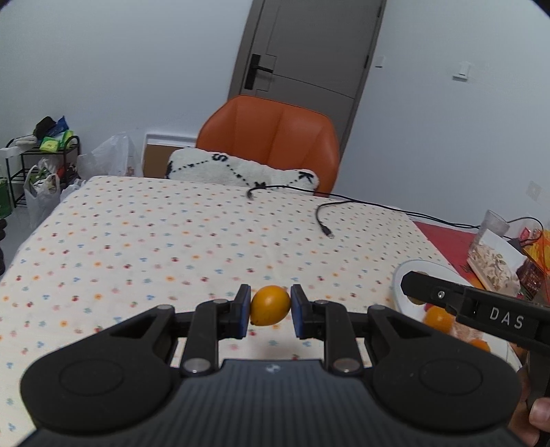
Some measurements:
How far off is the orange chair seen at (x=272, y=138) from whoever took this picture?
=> 0.850 m.
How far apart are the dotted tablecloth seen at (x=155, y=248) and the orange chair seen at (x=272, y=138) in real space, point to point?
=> 0.673 m.
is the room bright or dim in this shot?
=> bright and evenly lit
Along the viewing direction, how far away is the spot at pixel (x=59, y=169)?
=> 1.182 m.
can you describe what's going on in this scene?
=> a black two-fingered gripper is holding a small round orange item above a table with a patterned white cloth. there's a white bowl with more orange items on the right, and a rounded orange-brown chair back at the far end. behind that are pale walls and a grey door.
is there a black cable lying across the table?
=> yes, near the far end
